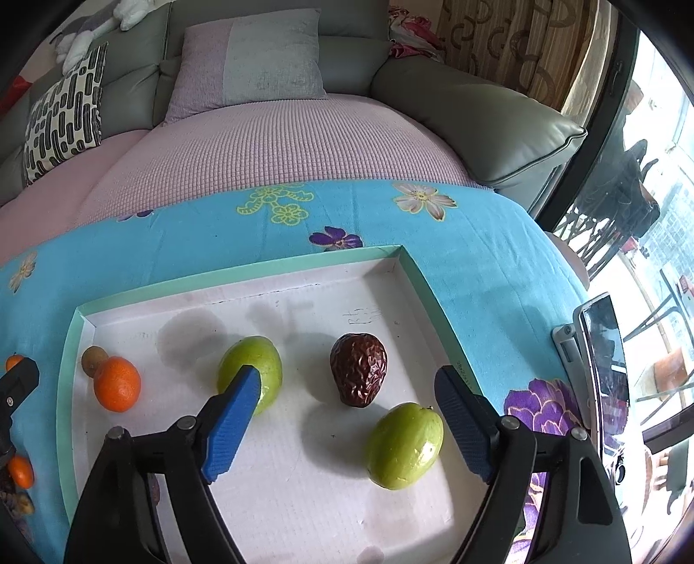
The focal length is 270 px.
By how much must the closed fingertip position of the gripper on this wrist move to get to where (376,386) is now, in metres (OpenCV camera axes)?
(0.017, 0.015, 0.019)

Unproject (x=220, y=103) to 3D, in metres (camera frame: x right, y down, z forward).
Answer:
(-0.291, -0.452, 0.443)

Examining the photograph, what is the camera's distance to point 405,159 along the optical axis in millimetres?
362

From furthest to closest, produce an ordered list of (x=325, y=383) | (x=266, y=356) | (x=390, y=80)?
(x=390, y=80) > (x=325, y=383) > (x=266, y=356)

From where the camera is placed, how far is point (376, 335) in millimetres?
188

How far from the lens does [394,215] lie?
26.8 centimetres

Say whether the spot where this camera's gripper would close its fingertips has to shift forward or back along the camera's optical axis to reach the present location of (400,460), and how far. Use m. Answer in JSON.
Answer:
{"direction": "back", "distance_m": 0.020}

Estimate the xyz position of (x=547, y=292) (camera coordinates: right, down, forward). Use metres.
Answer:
(0.224, -0.007, 0.233)

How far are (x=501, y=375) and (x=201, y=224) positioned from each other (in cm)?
30.5

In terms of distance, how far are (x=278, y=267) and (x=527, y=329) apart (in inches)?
8.77

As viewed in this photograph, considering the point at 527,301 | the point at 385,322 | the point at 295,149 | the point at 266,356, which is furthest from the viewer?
the point at 295,149

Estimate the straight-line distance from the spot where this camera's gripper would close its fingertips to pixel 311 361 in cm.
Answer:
4.9

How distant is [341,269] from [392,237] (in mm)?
73

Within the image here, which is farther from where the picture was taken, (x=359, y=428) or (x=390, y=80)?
(x=390, y=80)

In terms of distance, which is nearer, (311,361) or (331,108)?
(311,361)

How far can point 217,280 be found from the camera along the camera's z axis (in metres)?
0.18

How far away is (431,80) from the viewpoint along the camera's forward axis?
46.1cm

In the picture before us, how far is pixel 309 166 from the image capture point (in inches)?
12.84

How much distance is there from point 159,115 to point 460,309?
95.6 centimetres

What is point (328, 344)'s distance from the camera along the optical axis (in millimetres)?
180

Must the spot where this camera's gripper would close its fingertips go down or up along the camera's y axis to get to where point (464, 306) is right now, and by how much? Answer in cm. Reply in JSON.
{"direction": "up", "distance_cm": 2.9}

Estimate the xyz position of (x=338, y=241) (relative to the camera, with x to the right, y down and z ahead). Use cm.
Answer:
(-0.7, -5.2, 23.8)

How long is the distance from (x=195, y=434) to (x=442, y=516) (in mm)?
152

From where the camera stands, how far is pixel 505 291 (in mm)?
225

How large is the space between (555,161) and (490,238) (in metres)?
0.31

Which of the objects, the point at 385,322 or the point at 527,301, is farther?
the point at 527,301

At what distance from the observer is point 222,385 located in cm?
12.5
